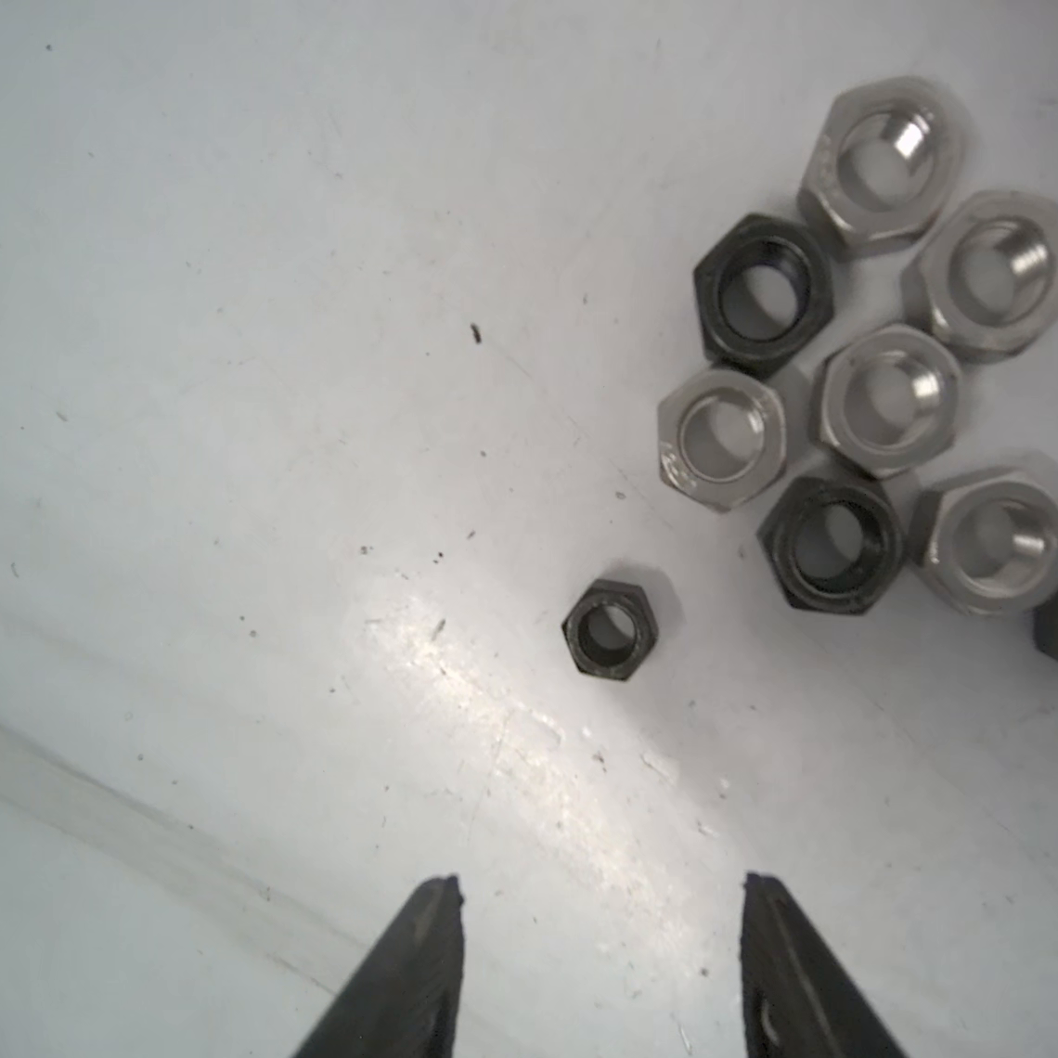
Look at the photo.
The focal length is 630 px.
Question: Is more or less of the shiny hexagonal nut at (893, 141) found on the photo's right half than on its left half? Return JSON.
Answer: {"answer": "more"}

Question: If you had to point to where the shiny hexagonal nut at (893, 141) isn't, would you point right or left of centre? Return JSON.
Answer: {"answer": "left"}

